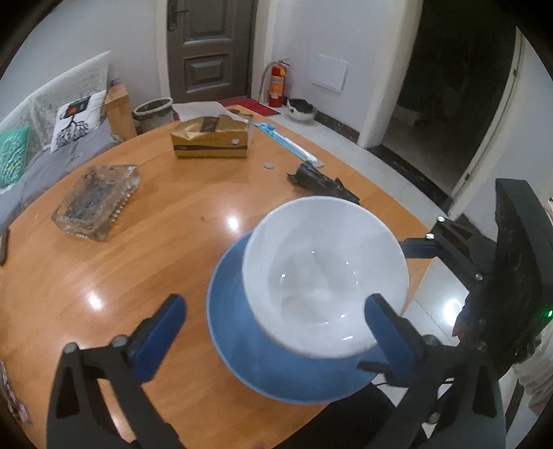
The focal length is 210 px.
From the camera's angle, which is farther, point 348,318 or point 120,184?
point 120,184

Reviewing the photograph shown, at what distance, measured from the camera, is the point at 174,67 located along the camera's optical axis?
1.234 meters

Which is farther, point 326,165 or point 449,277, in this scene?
point 449,277

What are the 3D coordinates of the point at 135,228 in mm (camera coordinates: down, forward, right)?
(-9, 276, -218)

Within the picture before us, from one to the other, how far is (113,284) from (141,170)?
254mm

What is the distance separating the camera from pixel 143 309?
8.14 inches

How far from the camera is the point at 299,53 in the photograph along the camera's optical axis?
1.340 metres

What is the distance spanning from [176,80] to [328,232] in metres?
2.012

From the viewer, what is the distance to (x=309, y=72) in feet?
4.623

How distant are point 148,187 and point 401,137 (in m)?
2.325

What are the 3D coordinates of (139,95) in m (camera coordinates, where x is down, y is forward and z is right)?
(-1.046, 1.095, -1.036)

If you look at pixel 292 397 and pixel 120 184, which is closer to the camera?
pixel 292 397

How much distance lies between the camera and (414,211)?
1076 mm

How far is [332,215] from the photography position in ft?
0.559

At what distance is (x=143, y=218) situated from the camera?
289 millimetres

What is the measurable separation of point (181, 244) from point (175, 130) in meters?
0.239

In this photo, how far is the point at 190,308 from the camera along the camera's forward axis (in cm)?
21.9
